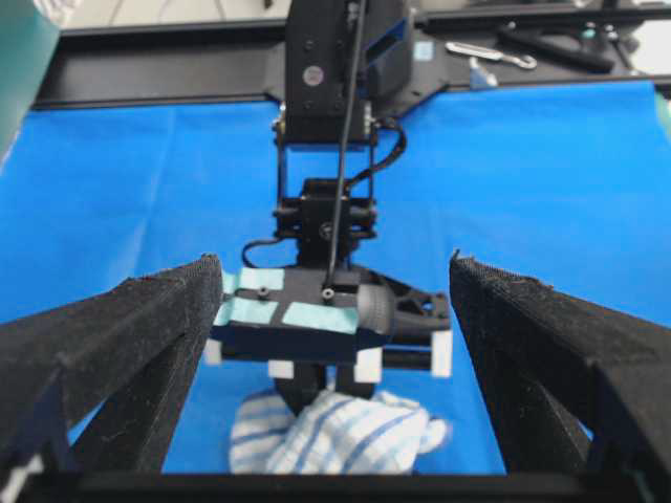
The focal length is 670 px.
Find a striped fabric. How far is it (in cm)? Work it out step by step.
Position in the image: (343, 434)
Edges: (232, 431), (450, 431)
Apparent size = 450 - 232 = 218 px
True size: about 14.4 cm
Distance from the camera = focal length * true size / apparent size = 670 * 14.4 / 218 = 44.3 cm
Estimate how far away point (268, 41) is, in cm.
87.0
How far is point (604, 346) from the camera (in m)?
0.097
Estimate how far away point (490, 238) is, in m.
0.583
